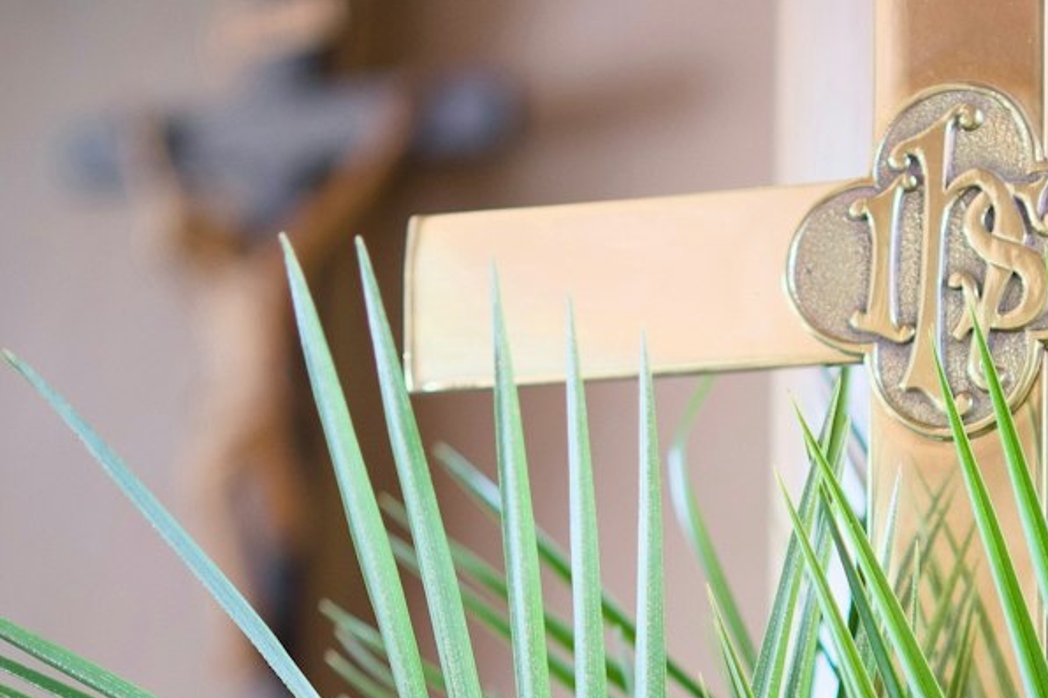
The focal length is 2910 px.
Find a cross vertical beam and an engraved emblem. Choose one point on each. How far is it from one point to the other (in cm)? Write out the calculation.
Cross vertical beam: at (962, 30), depth ≈ 63.1 cm
Engraved emblem: at (955, 257), depth ≈ 62.2 cm
Offset across the image ≈ 5.1 cm
Depth offset = 63.1 - 62.2 = 0.9 cm
Straight-line distance = sqrt(offset across the image^2 + depth offset^2) = sqrt(5.1^2 + 0.9^2) = 5.2 cm
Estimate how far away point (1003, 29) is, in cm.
62.8
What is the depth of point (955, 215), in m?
0.623
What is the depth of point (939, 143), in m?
0.627
